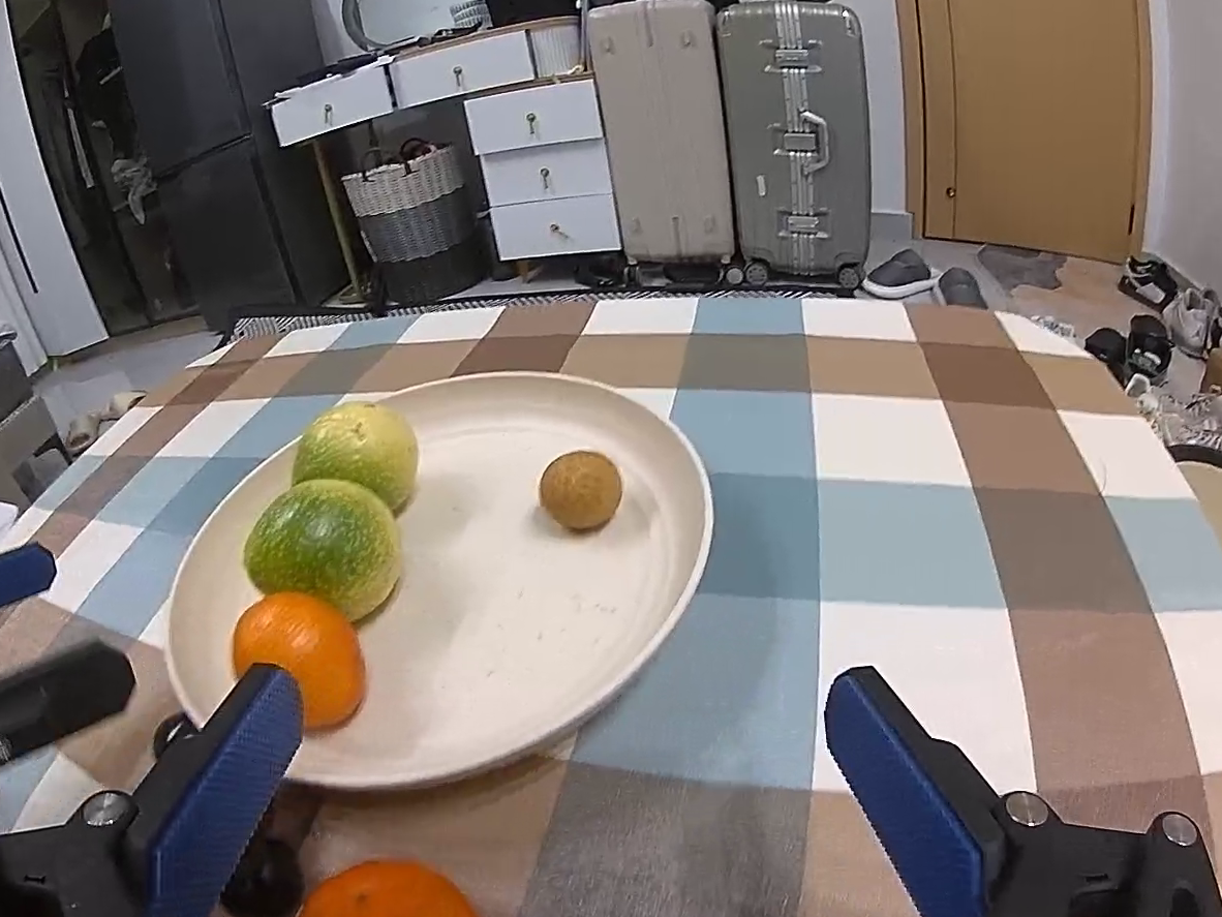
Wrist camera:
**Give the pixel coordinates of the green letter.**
Can't see any green letter.

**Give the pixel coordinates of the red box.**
Not in view.

